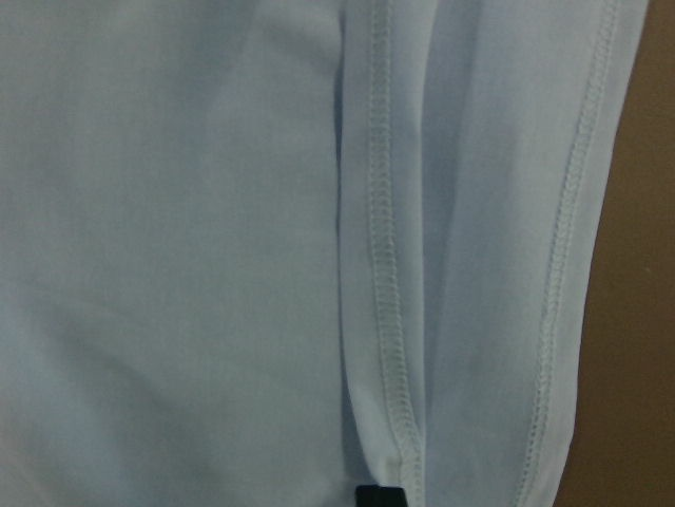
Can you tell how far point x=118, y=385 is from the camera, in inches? 6.0in
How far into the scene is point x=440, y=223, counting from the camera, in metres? 0.163m
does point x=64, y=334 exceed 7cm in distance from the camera yes
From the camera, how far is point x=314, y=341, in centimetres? 15.9cm
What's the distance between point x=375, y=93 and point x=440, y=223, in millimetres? 47mm
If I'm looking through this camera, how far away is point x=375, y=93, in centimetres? 15.3cm
